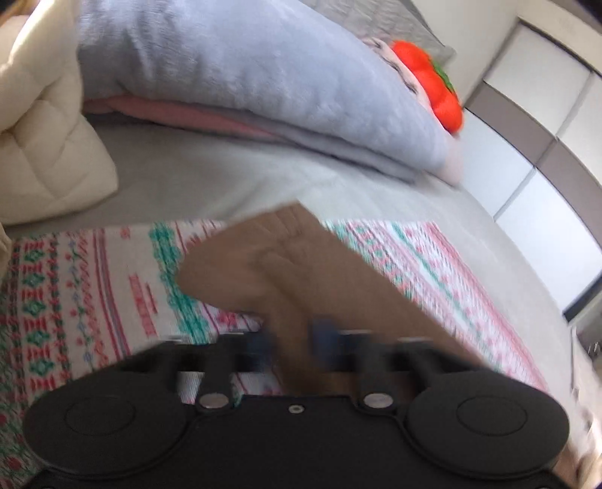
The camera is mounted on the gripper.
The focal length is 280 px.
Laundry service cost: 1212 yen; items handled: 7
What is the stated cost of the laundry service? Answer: 1212 yen
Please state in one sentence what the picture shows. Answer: The picture shows a brown cloth lying on a patterned textile on a bed-like surface, with a black gripper in the foreground and soft bedding behind.
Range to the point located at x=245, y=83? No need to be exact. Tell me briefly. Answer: It's 241 mm away.
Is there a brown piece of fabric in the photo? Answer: Yes, there is a brown piece of fabric.
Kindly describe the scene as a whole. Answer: A black gripper occupies the bottom of the view, in front of a brown cloth resting on a white textile with red and green patterns. Behind them, a large grey-blue plush item lies on a pale surface, with a bright orange-red object near its far end. A white and grey panelled unit stands on the right.
